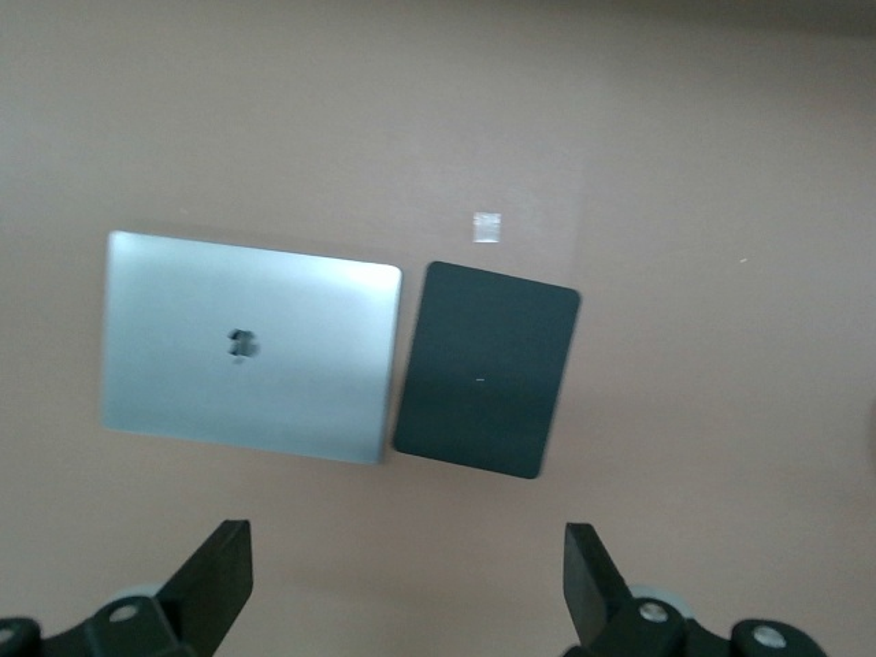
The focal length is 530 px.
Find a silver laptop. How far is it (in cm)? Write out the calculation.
Location: (238, 345)
Opposite edges: (104, 329), (390, 365)
Size in the image = √((390 − 104)² + (365 − 329)²) = 288 px
True size ≈ 30.5 cm
Depth = focal length × true size ÷ size in the image = 530 × 30.5 ÷ 288 = 56.1 cm
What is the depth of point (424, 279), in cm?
54.8
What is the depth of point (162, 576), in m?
0.591
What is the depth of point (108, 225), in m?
0.552
